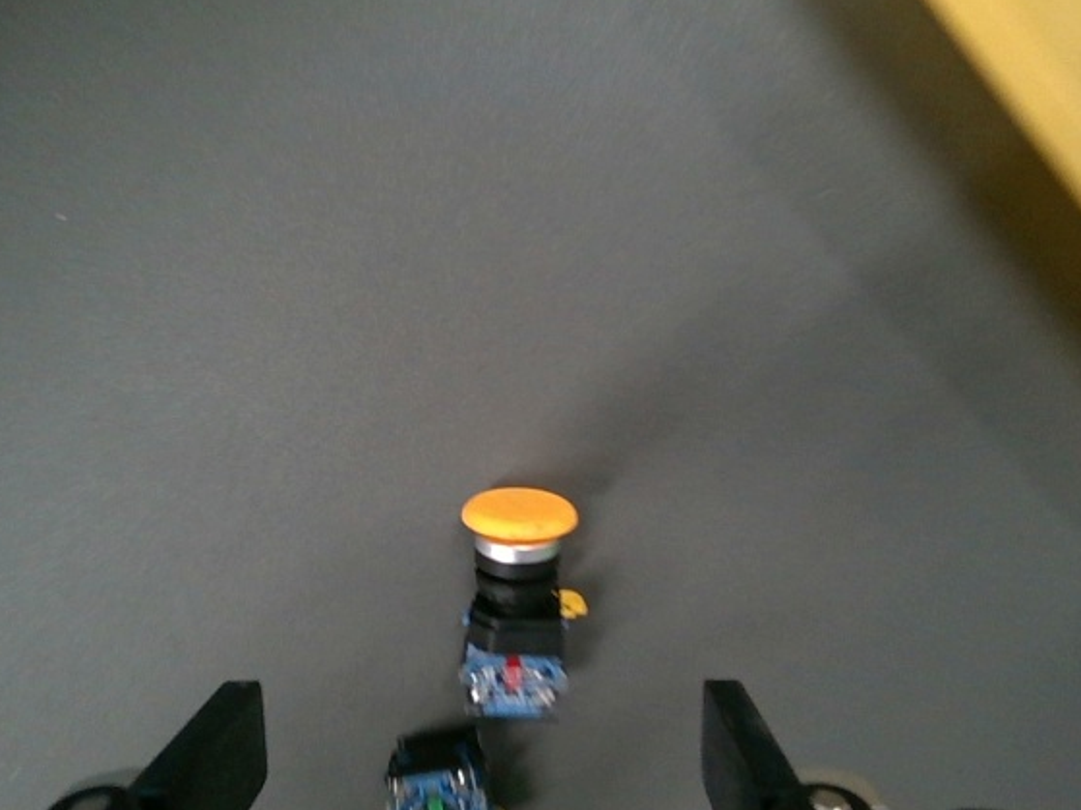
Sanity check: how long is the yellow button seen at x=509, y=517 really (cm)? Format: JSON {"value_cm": 3.9}
